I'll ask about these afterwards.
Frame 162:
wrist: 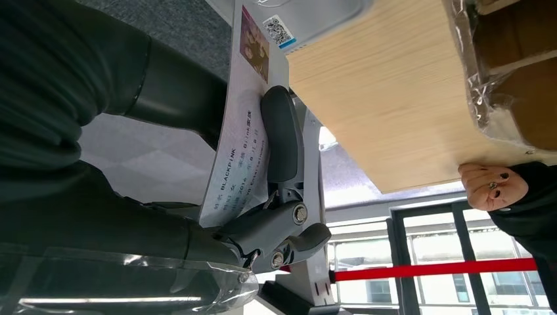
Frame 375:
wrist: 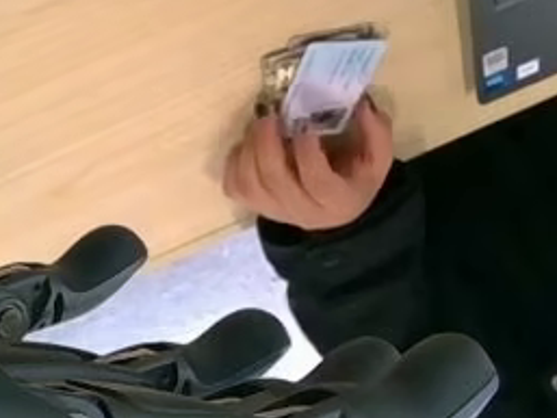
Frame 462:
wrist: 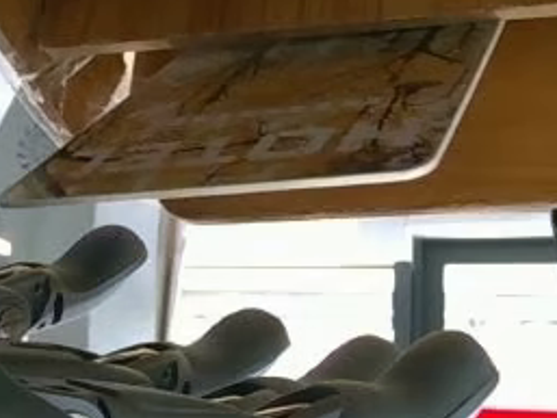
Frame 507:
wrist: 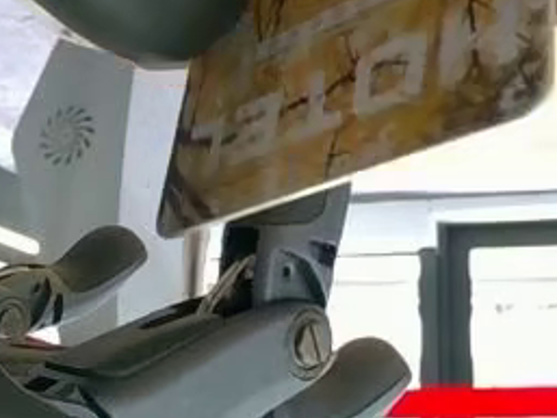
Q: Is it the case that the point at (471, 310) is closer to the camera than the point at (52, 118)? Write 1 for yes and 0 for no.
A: 0
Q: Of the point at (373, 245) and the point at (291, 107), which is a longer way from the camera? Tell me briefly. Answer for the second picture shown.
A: The point at (373, 245), I'd say.
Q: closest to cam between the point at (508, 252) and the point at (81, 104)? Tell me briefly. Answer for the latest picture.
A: the point at (81, 104)
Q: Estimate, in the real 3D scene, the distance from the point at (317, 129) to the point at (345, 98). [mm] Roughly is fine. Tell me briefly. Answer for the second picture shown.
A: Roughly 27mm in a straight line.
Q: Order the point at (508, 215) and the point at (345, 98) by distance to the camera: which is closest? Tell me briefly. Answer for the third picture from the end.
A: The point at (345, 98), by the look of it.
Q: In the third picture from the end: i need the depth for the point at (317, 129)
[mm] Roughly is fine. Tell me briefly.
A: Maybe 585mm.
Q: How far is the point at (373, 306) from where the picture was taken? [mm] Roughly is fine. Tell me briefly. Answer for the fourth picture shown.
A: Approximately 4540mm.
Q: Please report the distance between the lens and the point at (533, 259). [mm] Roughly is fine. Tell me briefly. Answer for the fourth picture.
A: The camera is 4284mm from the point at (533, 259).
